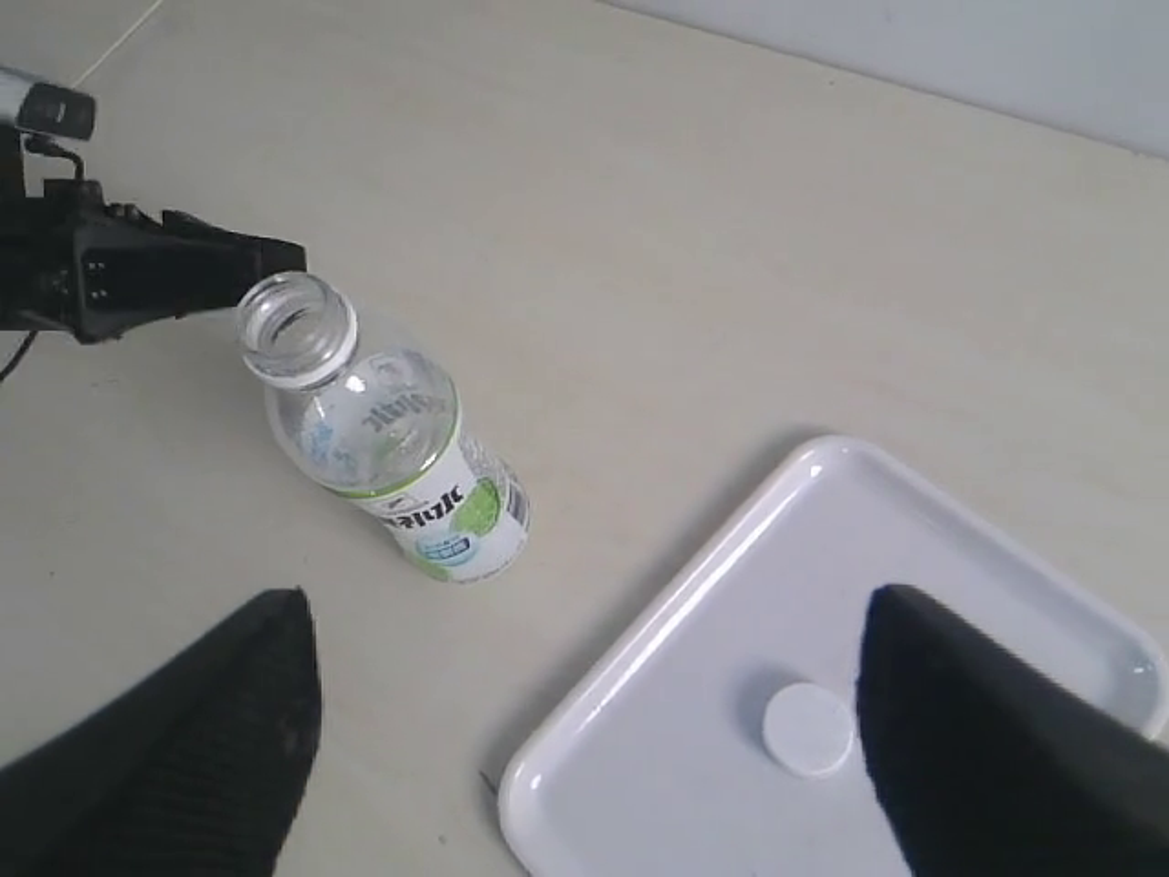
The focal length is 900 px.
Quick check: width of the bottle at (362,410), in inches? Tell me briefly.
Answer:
The bottle at (362,410) is approximately 2.7 inches in width.
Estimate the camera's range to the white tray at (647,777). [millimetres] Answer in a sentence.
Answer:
The white tray at (647,777) is at a depth of 426 millimetres.
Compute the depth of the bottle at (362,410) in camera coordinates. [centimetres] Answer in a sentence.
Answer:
Measured from the camera, the bottle at (362,410) is 34.9 centimetres away.
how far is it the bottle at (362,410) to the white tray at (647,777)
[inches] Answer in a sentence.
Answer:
The segment joining the bottle at (362,410) and the white tray at (647,777) has a length of 8.8 inches.
